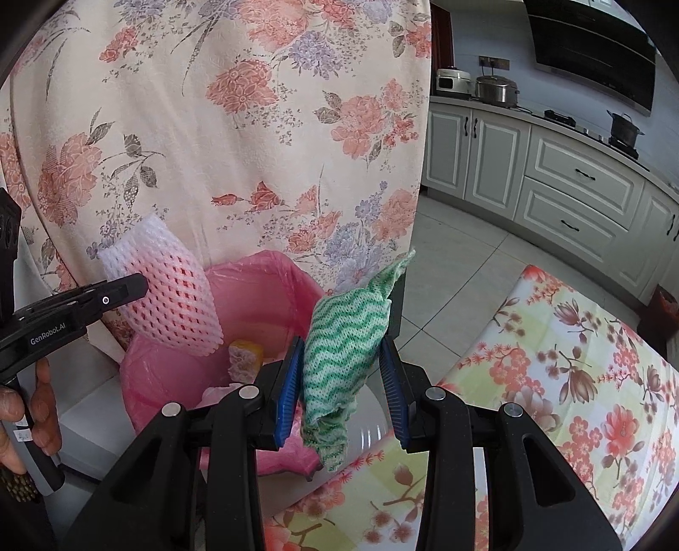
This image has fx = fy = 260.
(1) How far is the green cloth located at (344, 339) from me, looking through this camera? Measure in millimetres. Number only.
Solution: 106
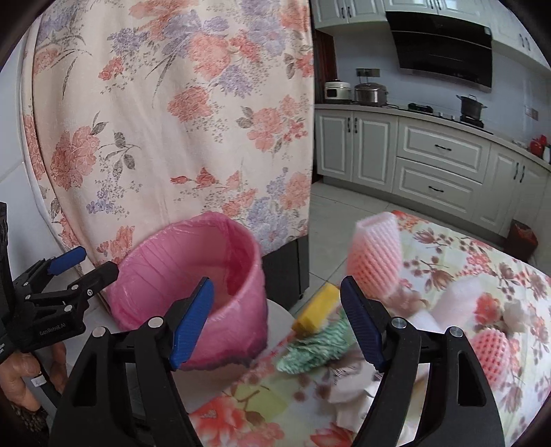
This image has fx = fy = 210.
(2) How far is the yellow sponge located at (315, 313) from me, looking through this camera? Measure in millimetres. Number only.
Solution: 217
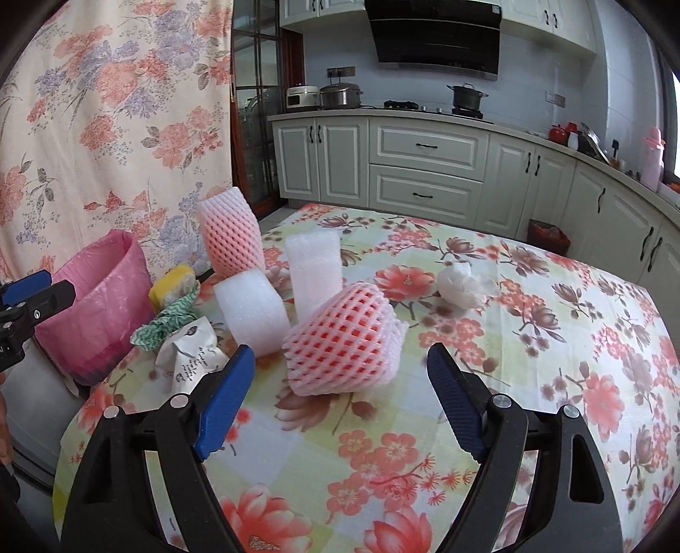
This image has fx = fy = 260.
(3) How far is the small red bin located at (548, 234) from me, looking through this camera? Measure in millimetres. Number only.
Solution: 1103
